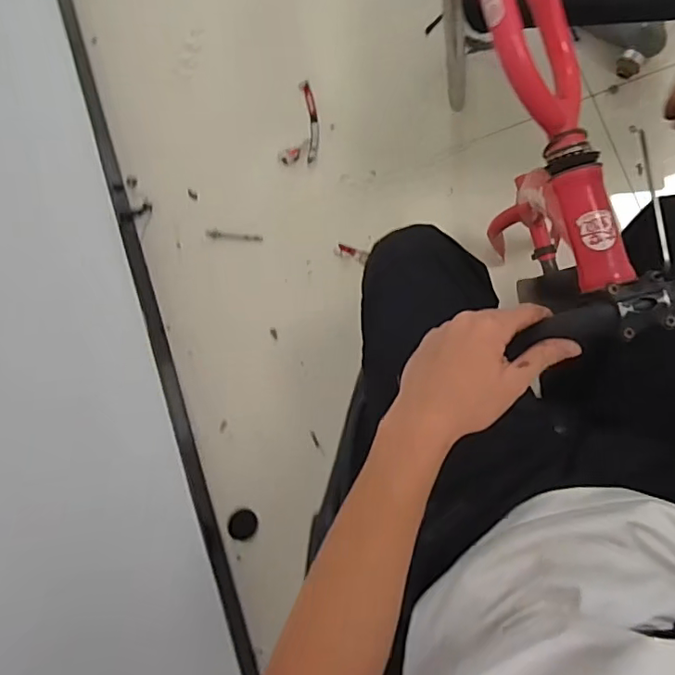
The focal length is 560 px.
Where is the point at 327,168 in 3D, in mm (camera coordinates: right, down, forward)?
(-17, -330, 1070)

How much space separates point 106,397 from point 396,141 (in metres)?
0.65

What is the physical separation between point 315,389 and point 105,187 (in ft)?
1.80

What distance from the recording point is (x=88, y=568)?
2.904 feet

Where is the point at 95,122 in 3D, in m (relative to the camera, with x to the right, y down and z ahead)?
(-0.474, -0.431, 1.147)

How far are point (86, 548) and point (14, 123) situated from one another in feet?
2.21

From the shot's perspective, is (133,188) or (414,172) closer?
(414,172)

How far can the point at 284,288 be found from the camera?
3.581 ft

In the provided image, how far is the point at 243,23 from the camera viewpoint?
1165 mm

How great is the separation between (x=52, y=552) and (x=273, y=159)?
71.4cm

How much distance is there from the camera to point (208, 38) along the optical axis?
117.8cm

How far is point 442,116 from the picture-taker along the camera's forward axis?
1.01 metres

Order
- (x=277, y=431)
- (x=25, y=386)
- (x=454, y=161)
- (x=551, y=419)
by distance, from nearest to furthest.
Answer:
(x=551, y=419) → (x=25, y=386) → (x=454, y=161) → (x=277, y=431)

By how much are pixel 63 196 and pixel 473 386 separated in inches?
33.68

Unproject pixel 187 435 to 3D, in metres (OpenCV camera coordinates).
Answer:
(-0.262, 0.167, 1.110)

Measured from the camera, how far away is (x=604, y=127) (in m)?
0.94

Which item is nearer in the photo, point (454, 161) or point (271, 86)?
point (454, 161)

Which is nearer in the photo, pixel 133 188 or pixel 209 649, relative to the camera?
pixel 209 649

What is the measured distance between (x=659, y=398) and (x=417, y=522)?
0.27 metres

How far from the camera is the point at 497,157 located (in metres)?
1.04

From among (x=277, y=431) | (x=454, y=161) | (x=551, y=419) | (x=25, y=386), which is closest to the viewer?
(x=551, y=419)

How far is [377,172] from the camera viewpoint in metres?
1.05

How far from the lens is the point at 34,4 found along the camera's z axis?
110.2 cm
